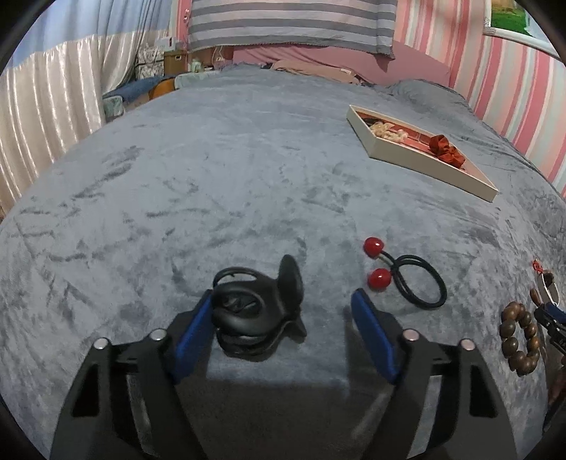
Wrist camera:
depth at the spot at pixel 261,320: 3.8 inches
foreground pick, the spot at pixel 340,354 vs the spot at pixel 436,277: the spot at pixel 340,354
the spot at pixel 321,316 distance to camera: 5.0 inches
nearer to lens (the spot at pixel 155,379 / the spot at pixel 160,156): the spot at pixel 155,379
